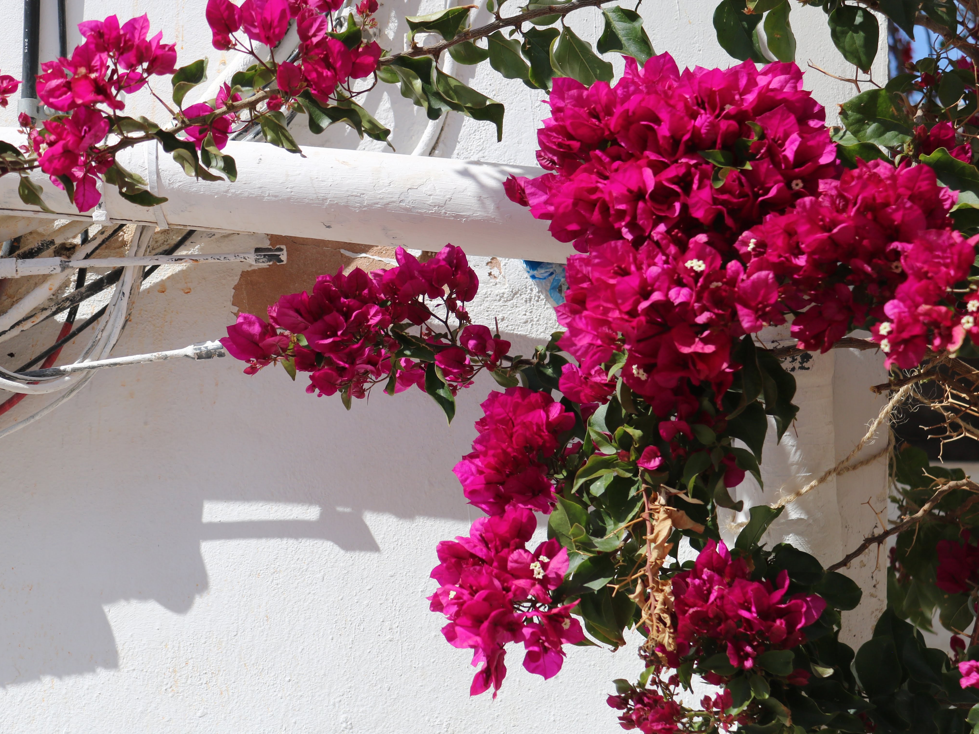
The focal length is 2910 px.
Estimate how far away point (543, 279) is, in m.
3.33
